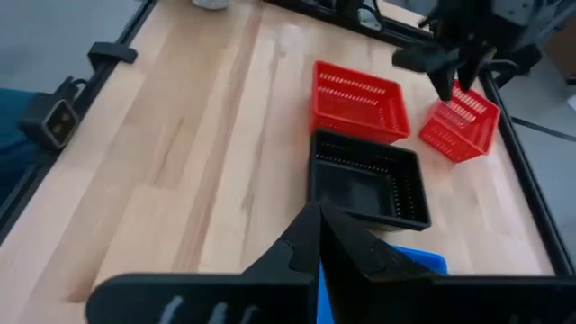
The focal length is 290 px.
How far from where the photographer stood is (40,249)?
28.4 centimetres

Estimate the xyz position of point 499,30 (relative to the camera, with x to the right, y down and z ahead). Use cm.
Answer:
(22.0, -14.2, 30.8)

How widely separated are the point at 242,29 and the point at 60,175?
38.1 centimetres

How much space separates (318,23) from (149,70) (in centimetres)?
36.6

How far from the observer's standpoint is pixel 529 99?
250.6cm

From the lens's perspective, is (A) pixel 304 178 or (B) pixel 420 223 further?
(A) pixel 304 178

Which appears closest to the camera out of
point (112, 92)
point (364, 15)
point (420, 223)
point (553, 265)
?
point (420, 223)

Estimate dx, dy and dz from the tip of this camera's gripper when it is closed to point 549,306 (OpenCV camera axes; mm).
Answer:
(22, -1, -73)

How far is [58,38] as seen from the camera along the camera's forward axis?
4.532 ft

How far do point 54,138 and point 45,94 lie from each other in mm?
47

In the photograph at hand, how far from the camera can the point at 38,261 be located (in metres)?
0.278

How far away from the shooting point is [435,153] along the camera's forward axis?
516mm

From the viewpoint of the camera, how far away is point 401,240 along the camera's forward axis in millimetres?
404

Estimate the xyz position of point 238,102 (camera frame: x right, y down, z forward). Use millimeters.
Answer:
(-81, -95, 450)

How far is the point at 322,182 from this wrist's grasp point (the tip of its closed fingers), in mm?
306

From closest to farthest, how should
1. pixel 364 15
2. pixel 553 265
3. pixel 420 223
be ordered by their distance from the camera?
1. pixel 420 223
2. pixel 553 265
3. pixel 364 15

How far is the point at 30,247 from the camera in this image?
0.925 feet

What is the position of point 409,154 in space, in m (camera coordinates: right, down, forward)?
(0.163, -0.014, 0.404)

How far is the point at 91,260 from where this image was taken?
29.0 cm

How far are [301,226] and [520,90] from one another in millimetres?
3241

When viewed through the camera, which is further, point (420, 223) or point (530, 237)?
point (530, 237)

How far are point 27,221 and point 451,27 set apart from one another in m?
0.504

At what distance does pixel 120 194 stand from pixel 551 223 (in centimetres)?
65.1

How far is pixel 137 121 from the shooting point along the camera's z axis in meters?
0.385

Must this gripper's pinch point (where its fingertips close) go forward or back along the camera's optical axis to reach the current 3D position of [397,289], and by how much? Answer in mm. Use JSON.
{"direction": "back", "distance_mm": 63}

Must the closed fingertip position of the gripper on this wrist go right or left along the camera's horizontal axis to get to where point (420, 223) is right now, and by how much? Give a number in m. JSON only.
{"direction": "right", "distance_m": 0.143}

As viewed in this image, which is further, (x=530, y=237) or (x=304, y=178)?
(x=530, y=237)
